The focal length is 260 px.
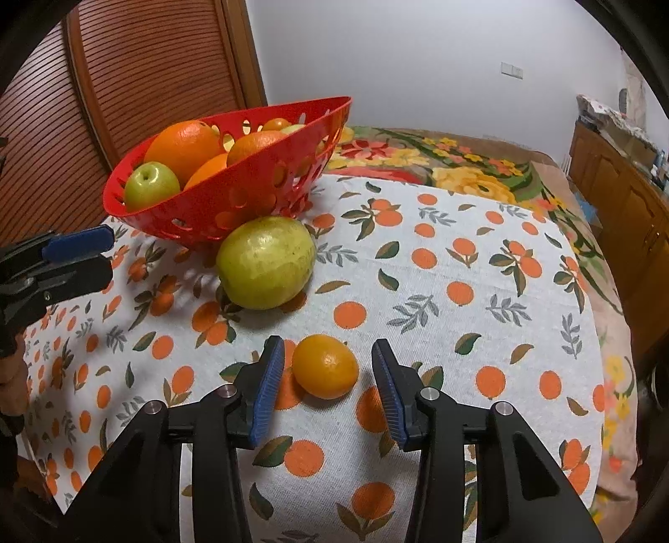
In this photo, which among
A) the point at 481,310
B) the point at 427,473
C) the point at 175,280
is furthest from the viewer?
the point at 175,280

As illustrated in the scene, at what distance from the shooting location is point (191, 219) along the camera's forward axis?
0.137 m

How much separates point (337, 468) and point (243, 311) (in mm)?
121

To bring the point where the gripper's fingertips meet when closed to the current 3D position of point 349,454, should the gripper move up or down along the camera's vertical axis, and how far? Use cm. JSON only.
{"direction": "down", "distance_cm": 5.6}

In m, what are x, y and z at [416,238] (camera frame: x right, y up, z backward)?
(0.074, 0.032, -0.206)

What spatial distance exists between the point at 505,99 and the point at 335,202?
1954 mm

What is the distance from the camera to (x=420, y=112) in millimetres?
1551

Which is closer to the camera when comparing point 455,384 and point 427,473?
point 427,473

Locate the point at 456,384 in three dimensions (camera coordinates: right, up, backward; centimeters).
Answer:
(7.4, -6.2, -12.6)

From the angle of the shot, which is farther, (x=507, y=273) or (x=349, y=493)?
(x=507, y=273)

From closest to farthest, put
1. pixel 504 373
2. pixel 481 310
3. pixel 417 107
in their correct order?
pixel 504 373 < pixel 481 310 < pixel 417 107

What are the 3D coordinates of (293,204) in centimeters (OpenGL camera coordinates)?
(-2.7, 5.7, -19.5)

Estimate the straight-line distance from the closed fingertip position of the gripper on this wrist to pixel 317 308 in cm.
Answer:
4.7

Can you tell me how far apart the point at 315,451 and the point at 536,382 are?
141 mm

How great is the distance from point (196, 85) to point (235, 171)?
106.3 cm

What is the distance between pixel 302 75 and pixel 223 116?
6.330ft

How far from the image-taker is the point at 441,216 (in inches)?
8.77

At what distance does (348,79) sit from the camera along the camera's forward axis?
1527 millimetres

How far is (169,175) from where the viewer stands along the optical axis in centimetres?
15.8

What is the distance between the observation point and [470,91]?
1.255m

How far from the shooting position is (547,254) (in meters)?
0.176

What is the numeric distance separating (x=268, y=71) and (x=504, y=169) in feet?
6.403

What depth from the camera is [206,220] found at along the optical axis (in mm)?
145

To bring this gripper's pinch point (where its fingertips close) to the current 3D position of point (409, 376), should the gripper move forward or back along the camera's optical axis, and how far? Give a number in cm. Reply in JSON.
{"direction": "back", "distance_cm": 4.2}

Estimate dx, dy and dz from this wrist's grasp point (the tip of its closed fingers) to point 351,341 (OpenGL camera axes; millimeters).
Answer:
(13, -3, -25)

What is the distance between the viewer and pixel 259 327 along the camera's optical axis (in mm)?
167

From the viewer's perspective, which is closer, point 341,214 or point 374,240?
point 374,240
